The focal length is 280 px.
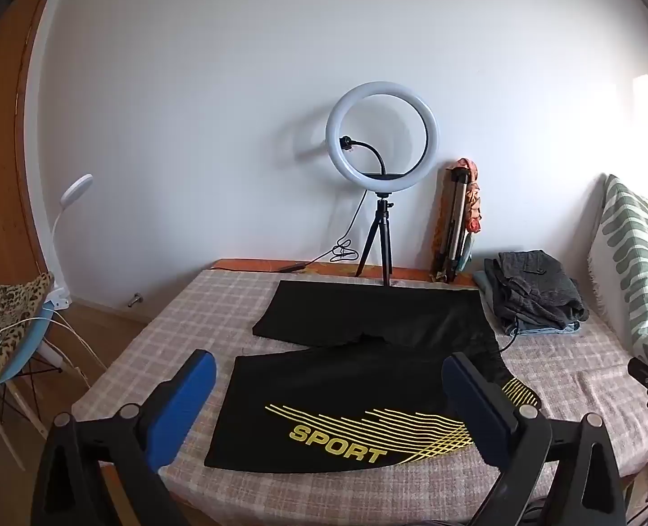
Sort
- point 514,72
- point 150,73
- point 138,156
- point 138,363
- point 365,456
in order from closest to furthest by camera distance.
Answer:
point 365,456
point 138,363
point 514,72
point 150,73
point 138,156

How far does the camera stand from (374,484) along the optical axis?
244 millimetres

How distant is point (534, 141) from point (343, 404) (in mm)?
780

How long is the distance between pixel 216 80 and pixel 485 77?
2.319ft

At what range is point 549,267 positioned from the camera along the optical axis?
53.5 cm

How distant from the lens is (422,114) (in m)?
0.499

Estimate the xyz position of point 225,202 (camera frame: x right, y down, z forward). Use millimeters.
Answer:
(-287, -178, 763)

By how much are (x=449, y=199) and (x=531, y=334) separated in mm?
384

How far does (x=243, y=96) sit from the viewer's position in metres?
0.613

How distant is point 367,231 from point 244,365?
47.7cm

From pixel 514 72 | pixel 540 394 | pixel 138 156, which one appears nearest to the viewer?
pixel 540 394

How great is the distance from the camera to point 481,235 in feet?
2.237

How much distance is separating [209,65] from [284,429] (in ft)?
2.811

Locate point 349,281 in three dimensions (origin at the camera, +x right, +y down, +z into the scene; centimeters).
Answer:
(6.3, 4.7, 68.8)

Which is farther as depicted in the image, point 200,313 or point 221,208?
point 221,208

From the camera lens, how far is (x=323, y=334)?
1.649 feet

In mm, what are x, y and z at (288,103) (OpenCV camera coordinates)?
(-90, -405, 613)

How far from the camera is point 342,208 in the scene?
72.4 cm

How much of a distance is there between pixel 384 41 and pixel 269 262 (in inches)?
27.21

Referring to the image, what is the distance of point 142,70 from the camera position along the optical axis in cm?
58.0

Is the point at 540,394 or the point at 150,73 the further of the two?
the point at 150,73

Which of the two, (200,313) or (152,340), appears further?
(200,313)

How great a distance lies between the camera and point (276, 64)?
0.565 m
